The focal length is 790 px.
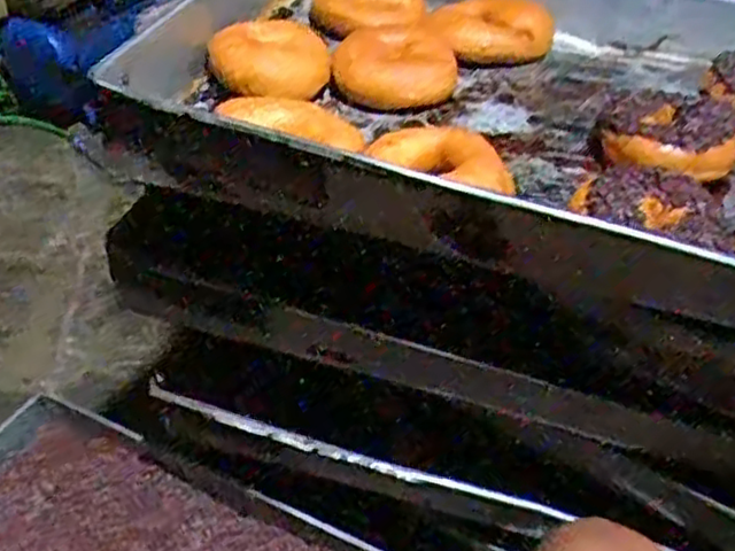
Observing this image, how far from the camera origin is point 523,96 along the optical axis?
0.619 metres

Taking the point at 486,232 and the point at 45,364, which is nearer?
the point at 486,232

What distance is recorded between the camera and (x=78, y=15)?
141.3cm

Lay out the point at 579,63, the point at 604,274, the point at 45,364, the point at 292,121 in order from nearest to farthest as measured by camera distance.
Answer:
the point at 604,274 → the point at 292,121 → the point at 579,63 → the point at 45,364

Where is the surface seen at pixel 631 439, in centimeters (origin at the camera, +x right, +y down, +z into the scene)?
(18.0, 11.2, 54.3)

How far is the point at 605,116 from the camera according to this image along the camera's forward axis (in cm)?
57.3

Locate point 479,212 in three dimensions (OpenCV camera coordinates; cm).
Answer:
(6.3, -3.6, 45.0)

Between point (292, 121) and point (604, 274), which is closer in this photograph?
point (604, 274)

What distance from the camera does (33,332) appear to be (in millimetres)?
1168

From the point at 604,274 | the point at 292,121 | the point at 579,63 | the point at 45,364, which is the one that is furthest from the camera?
the point at 45,364

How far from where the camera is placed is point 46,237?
1322 mm

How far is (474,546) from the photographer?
2.057 ft

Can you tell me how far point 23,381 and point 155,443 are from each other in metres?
0.466

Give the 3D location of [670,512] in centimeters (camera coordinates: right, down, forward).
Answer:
(21.7, 17.0, 57.0)

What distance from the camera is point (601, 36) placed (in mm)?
706

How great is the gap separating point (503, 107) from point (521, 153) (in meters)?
0.064

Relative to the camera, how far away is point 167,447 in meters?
0.737

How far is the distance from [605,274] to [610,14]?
339 millimetres

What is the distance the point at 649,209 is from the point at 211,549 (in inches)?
19.01

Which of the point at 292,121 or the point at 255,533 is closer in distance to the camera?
the point at 292,121

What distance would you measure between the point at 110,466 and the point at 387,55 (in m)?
0.453

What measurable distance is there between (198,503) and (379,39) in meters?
0.439

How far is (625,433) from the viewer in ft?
1.782
